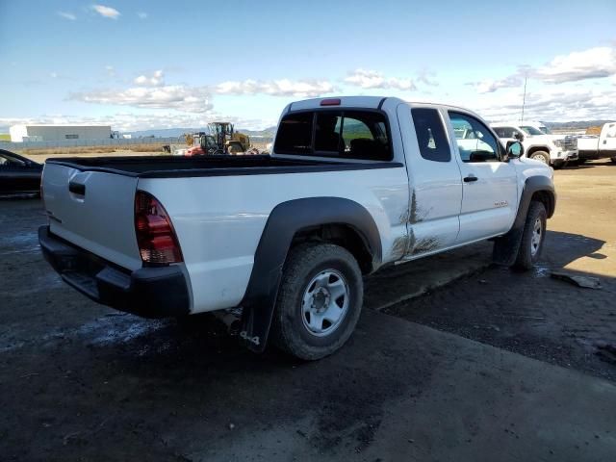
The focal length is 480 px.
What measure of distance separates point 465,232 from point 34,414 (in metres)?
3.81

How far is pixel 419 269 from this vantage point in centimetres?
575

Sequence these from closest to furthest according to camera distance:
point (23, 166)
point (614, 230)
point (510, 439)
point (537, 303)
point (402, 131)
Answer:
point (510, 439)
point (402, 131)
point (537, 303)
point (614, 230)
point (23, 166)

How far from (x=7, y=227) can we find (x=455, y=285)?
7769mm

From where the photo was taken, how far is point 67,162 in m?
3.66

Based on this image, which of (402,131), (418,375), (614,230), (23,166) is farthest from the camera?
(23,166)

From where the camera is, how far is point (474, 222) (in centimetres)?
479

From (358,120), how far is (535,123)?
1876 centimetres

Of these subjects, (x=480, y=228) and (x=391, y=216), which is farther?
(x=480, y=228)

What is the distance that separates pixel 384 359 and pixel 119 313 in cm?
249

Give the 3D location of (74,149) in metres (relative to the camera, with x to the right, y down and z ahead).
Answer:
(-33.91, -11.82, 69.88)

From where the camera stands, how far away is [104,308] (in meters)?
4.52

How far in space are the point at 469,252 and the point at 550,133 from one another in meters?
16.5

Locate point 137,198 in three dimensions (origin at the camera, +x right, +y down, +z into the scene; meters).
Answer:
(-0.92, -0.17, 2.60)

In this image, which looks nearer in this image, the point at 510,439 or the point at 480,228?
the point at 510,439

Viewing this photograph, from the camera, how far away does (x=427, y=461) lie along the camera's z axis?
2459 millimetres

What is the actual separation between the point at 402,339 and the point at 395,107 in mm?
1934

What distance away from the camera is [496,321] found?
4328mm

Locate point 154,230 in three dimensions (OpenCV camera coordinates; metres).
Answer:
(-0.83, 0.00, 2.59)

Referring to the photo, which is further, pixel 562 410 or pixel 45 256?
pixel 45 256

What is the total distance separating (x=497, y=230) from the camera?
5211mm

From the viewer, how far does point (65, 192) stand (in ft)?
11.0

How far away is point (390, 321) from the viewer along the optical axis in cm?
422
